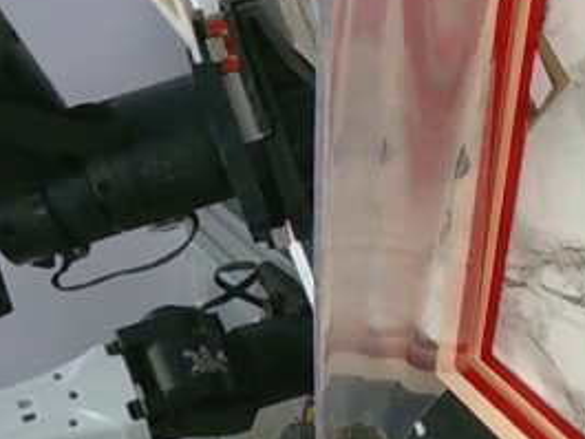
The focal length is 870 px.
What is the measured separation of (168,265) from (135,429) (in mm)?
356

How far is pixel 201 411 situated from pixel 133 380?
0.158ft

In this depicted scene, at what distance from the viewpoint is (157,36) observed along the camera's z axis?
812 millimetres

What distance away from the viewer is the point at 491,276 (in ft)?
1.39

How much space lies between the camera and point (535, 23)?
1.219ft

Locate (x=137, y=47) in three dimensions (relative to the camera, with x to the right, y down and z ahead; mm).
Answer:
(-135, -150, 807)

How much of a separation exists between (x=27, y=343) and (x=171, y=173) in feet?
1.78

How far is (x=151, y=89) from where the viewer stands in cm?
38.1

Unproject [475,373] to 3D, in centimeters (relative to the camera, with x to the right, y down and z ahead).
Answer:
(9.7, 8.2, 44.9)

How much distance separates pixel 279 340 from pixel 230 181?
0.861ft

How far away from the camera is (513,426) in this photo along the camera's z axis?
415mm

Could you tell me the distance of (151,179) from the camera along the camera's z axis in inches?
14.58

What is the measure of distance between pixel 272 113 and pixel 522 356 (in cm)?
17.6

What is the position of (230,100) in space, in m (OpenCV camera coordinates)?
(-0.024, -0.047, 0.362)

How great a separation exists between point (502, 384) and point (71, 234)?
224 millimetres

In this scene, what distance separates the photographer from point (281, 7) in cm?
59.1

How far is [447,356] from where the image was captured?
0.46 meters

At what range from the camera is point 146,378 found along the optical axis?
564 millimetres
